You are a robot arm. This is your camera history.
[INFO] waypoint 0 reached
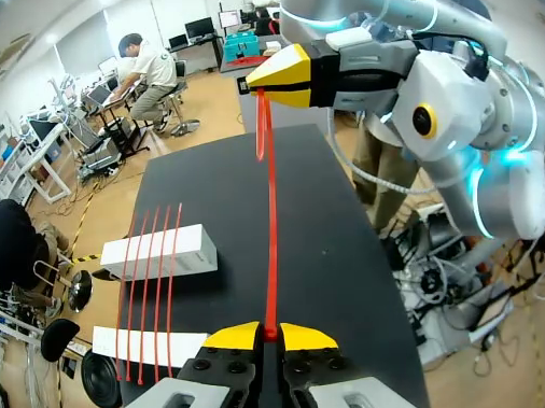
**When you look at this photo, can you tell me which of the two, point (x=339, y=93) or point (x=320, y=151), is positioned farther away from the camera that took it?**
The farther one is point (x=320, y=151).

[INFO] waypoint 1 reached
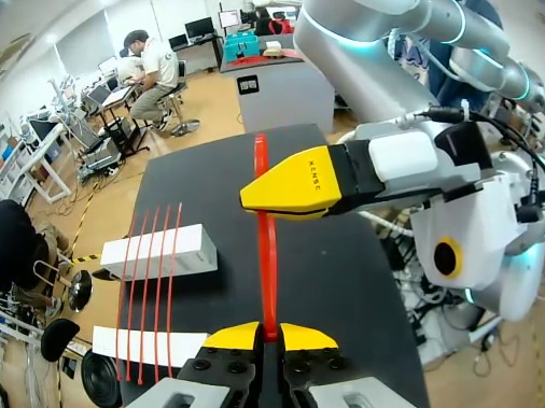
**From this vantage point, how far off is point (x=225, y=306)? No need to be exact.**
Estimated at 45 centimeters.

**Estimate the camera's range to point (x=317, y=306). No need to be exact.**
Roughly 43 centimeters from the viewpoint.

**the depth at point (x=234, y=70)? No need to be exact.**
148 centimeters, roughly.

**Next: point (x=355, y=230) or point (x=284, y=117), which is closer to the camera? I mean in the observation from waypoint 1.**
Point (x=355, y=230) is nearer the lens.

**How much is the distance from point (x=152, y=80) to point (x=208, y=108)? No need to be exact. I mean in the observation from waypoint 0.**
About 109 centimeters.

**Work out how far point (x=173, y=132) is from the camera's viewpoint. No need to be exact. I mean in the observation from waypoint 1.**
Estimated at 242 centimeters.

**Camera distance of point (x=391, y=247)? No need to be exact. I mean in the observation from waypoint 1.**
Close to 116 centimeters.

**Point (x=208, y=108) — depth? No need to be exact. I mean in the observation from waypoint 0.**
Roughly 280 centimeters from the viewpoint.

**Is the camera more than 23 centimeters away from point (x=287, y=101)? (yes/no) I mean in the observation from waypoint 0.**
no

